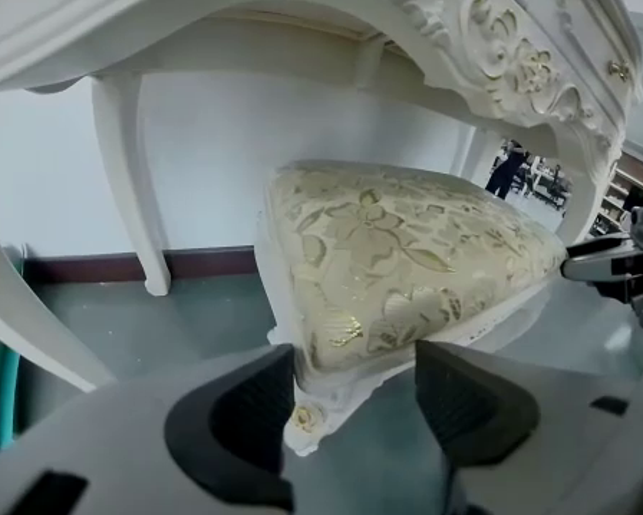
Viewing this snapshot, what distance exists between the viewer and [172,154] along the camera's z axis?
0.408m

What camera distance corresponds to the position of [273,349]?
3.50 inches

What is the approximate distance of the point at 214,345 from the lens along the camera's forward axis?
50.2 cm

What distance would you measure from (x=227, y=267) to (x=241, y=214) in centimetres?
18.3

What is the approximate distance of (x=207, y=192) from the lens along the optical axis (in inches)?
19.33

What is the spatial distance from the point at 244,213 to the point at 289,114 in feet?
0.883

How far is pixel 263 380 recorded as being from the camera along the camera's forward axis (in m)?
0.073

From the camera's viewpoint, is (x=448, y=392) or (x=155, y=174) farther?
(x=155, y=174)

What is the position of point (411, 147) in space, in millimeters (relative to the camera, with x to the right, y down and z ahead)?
(249, -315, 532)

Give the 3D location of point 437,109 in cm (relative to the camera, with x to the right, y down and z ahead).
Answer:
(28.0, -37.1, 42.0)

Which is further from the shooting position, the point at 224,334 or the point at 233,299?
the point at 233,299

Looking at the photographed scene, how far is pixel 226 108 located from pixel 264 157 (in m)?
0.136

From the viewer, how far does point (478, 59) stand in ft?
0.248

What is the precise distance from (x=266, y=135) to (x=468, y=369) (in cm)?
51.9

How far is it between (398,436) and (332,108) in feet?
2.465

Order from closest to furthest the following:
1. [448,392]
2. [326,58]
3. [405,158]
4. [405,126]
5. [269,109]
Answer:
[448,392] < [326,58] < [269,109] < [405,126] < [405,158]

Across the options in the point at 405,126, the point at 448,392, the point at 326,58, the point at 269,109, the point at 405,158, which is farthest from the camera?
the point at 405,158

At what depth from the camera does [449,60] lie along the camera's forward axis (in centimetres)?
8.0

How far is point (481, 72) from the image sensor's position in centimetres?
8.1

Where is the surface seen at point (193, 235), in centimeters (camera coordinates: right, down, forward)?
(-34.8, -5.3, 55.4)

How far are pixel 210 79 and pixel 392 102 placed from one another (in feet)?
1.357

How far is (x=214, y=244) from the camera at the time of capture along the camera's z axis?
1.937 ft

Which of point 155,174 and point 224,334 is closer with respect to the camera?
point 155,174
